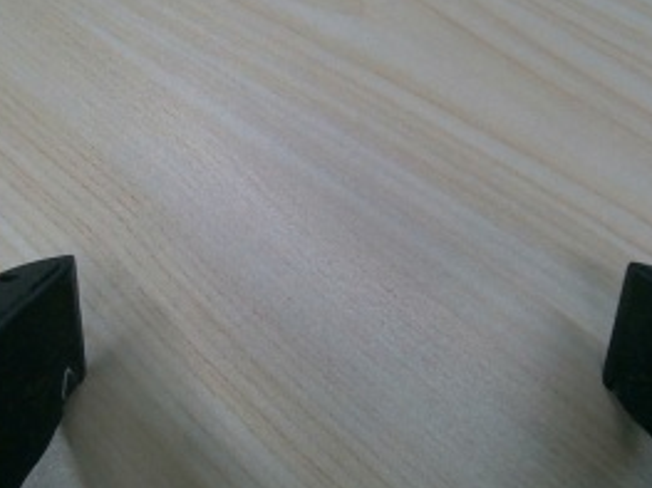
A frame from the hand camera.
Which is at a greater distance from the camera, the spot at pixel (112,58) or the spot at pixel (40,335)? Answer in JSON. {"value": "spot at pixel (112,58)"}
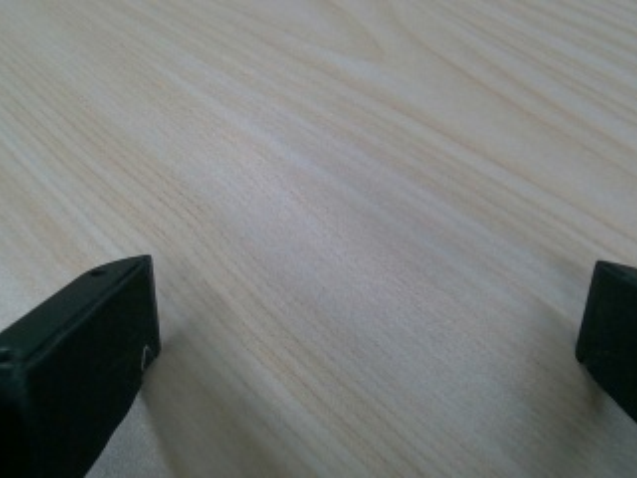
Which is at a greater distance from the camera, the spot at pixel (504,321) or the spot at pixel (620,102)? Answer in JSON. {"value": "spot at pixel (620,102)"}
